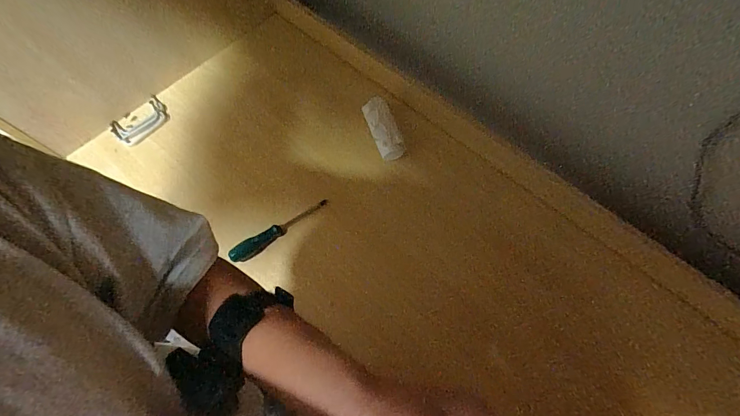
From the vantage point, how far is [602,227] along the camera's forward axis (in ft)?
2.016

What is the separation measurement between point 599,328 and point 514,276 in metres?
0.159

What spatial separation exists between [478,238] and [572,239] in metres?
0.162

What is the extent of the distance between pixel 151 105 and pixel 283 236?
457mm

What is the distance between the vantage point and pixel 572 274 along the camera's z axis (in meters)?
0.638

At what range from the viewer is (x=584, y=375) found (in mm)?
603

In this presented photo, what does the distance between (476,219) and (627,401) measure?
14.67 inches

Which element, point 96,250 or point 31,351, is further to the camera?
point 96,250

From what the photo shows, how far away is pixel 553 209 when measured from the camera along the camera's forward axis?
2.091 ft

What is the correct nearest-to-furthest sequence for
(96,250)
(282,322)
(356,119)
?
1. (96,250)
2. (282,322)
3. (356,119)

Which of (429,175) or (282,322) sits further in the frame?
(429,175)

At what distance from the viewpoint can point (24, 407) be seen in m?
0.145

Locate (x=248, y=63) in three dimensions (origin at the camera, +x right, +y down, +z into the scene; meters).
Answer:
(-0.293, -0.348, 0.851)

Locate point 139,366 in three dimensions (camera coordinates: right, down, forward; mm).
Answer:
(-146, 101, 225)

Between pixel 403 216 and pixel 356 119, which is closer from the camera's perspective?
pixel 403 216

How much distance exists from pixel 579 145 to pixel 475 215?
8.12 inches

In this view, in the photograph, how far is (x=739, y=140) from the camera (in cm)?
48.4

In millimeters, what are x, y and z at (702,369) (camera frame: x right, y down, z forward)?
(504, 246, 536)

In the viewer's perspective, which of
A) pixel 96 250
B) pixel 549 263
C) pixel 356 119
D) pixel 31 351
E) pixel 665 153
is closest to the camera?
pixel 31 351

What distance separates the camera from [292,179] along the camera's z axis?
0.711 metres

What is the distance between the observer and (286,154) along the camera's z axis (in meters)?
0.736

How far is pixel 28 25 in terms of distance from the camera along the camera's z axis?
557 mm

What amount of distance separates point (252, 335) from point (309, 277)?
0.381 metres
